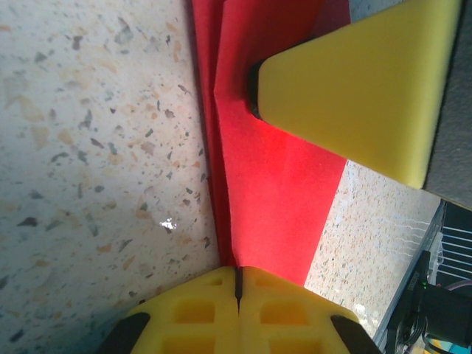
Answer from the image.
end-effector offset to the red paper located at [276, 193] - Right 1 in, up 1 in, forward 1 in.
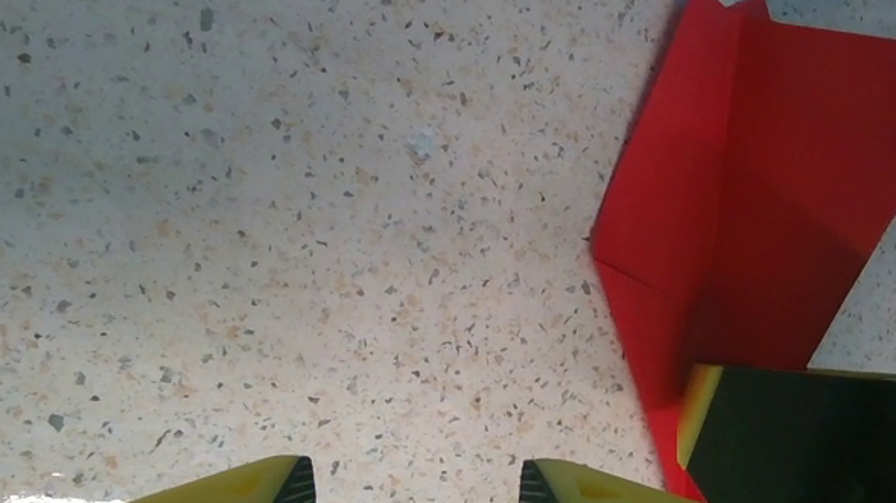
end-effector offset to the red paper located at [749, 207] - Right 4 in, up 0 in, forward 5 in.
